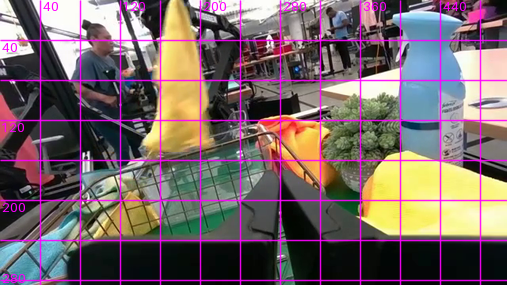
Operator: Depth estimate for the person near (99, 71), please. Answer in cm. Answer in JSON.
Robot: {"estimate_cm": 212.6}
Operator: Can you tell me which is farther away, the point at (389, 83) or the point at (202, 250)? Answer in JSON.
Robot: {"estimate": "point at (389, 83)"}
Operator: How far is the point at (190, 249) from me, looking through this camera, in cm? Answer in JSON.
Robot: {"estimate_cm": 3.4}
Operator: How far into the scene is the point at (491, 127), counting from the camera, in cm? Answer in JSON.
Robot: {"estimate_cm": 46.1}
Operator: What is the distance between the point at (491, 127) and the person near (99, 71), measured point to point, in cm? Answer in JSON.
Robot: {"estimate_cm": 245.1}
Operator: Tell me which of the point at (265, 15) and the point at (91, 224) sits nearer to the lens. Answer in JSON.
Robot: {"estimate": "point at (91, 224)"}
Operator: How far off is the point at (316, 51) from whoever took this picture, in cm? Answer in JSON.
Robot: {"estimate_cm": 513.4}
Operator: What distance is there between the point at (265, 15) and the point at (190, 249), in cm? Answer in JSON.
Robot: {"estimate_cm": 555.8}
